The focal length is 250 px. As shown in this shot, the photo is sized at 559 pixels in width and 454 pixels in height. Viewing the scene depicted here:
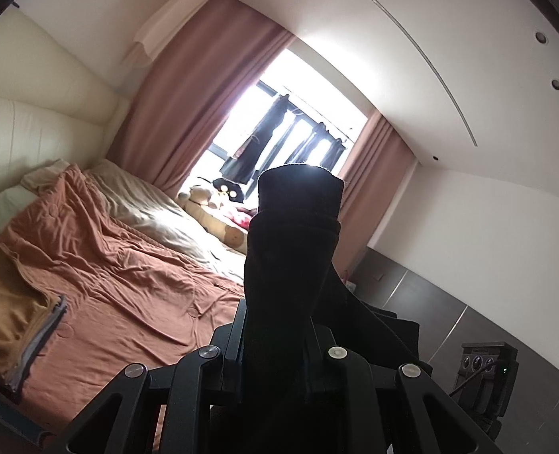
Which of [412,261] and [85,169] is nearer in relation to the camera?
[85,169]

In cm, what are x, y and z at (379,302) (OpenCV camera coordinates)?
(97.8, 71.6, 216.8)

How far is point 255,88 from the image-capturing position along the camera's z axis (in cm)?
235.3

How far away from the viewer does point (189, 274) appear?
114.7cm

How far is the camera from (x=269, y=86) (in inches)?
94.57

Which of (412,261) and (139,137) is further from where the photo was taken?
(412,261)

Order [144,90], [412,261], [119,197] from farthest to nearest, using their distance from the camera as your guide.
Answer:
1. [412,261]
2. [144,90]
3. [119,197]

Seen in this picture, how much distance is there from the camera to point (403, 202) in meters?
2.558

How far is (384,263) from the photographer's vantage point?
236.8 centimetres

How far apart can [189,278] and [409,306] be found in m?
1.824

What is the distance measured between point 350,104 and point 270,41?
3.472ft

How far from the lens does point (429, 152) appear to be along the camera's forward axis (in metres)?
2.206

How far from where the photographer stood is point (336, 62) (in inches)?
71.23

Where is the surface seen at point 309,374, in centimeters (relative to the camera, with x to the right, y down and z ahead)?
(1.1, 5.0, 7.2)

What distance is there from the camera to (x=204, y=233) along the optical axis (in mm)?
1726

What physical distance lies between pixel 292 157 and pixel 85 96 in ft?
7.013

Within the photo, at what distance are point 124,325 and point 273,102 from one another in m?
2.331

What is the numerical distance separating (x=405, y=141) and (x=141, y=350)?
2.873 m

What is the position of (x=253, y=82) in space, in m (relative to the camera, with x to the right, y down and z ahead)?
(-0.203, -1.193, 1.758)

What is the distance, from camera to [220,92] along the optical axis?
5.576ft

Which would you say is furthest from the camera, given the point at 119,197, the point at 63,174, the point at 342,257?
the point at 342,257

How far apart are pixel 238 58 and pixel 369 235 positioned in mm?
2182

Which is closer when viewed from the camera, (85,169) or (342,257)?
(85,169)
